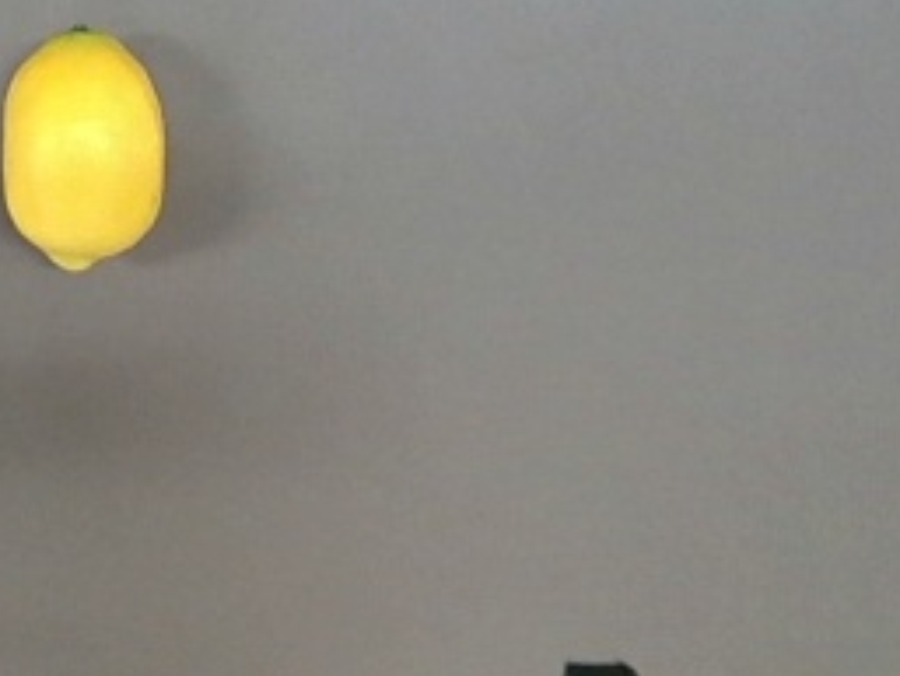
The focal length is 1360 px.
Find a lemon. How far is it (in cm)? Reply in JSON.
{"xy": [78, 145], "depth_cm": 48.9}
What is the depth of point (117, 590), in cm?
57.9
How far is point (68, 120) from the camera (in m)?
0.488
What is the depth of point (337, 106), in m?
0.544
